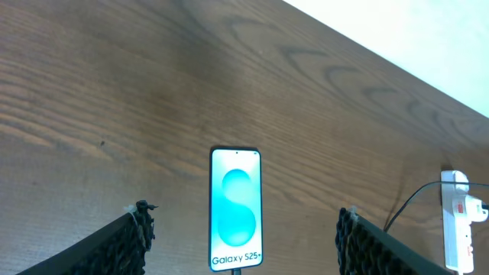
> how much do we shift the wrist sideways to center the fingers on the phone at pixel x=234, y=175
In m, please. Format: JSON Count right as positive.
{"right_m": -0.016}
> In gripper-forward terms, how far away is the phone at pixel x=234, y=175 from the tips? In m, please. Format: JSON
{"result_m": 0.214}
